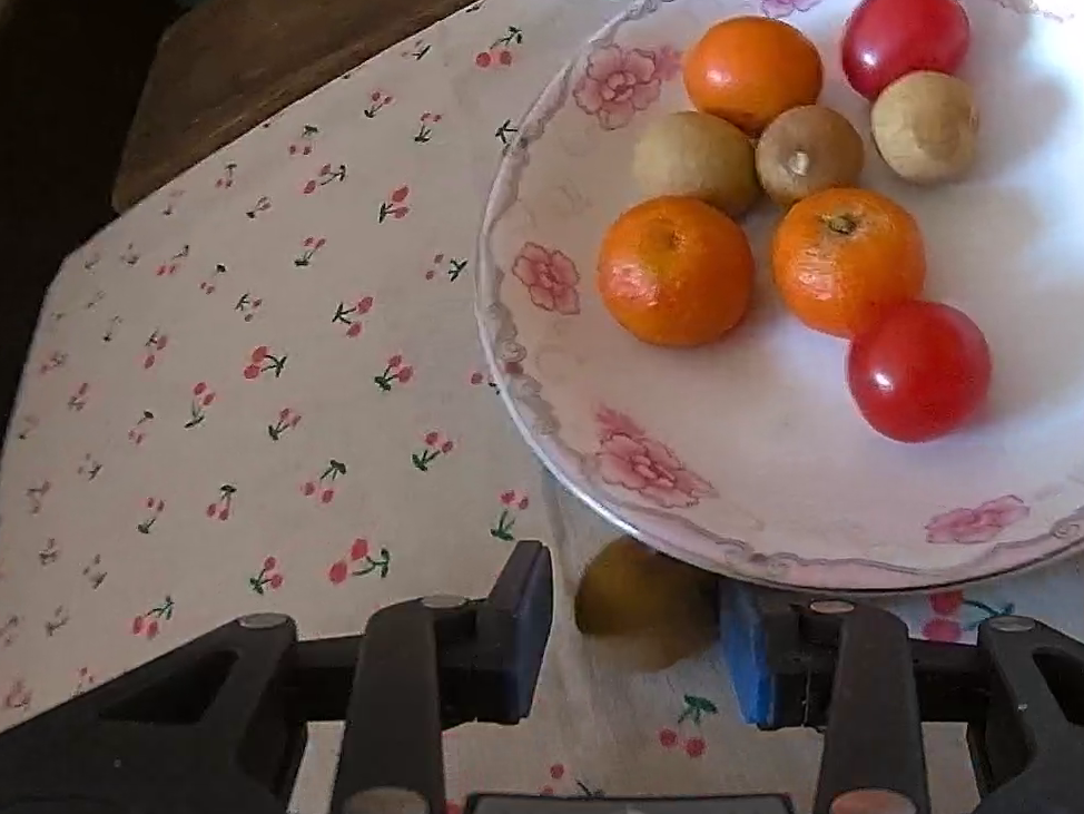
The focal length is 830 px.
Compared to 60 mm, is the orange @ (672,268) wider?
No.
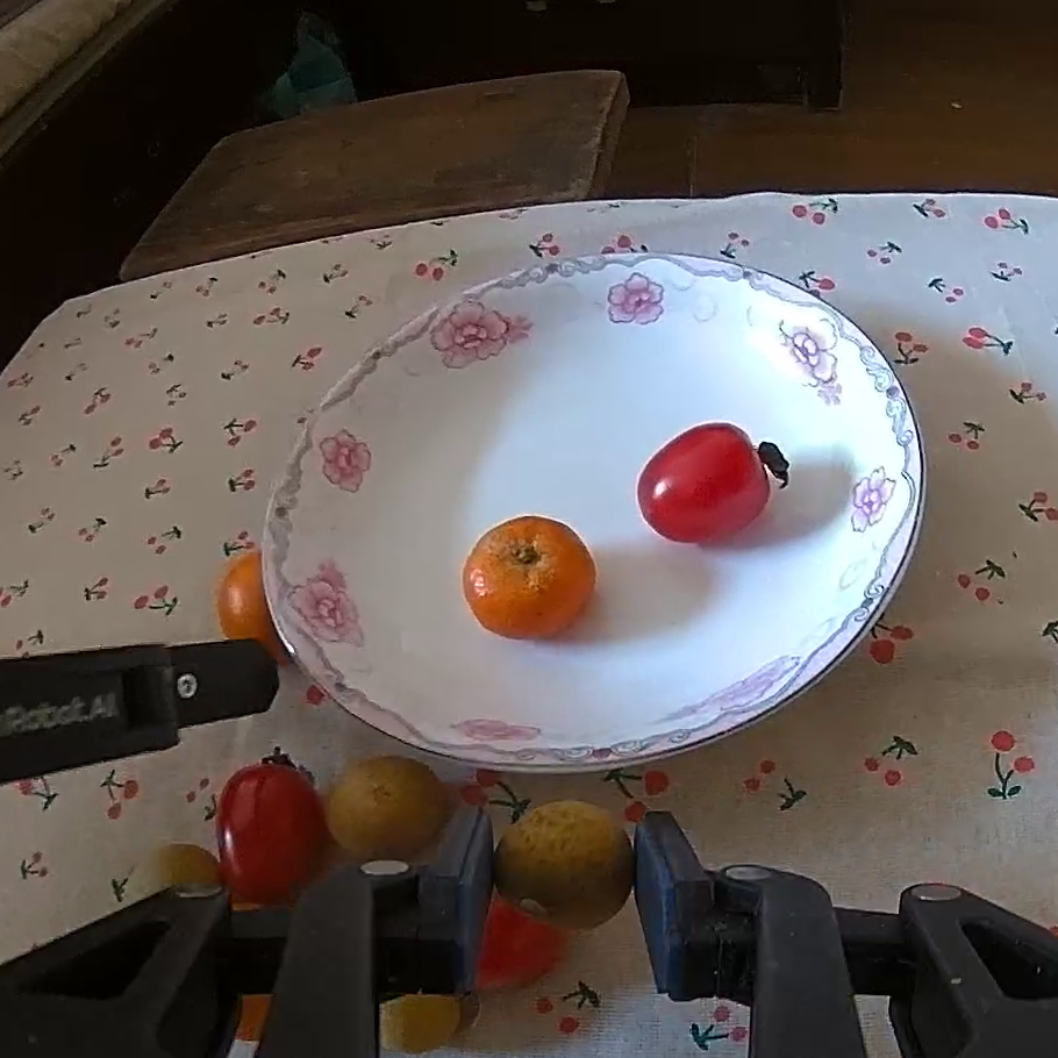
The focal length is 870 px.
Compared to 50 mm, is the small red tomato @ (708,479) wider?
No.
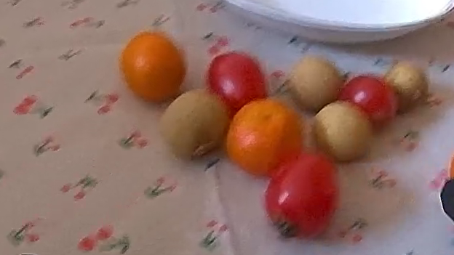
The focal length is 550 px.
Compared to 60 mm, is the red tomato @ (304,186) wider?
No.
